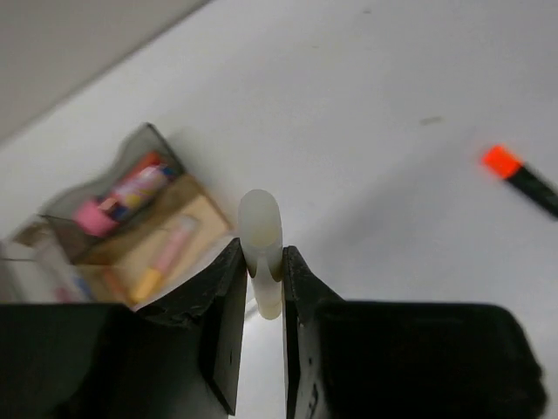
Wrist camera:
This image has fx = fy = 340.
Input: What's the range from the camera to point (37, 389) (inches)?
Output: Approx. 1.2 in
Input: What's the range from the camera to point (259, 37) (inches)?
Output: Approx. 17.8 in
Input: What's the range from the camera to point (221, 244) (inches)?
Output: Approx. 16.3 in
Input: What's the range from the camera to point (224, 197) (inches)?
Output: Approx. 16.7 in
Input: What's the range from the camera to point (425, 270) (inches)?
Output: Approx. 15.0 in
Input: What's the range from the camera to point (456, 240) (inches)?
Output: Approx. 15.1 in
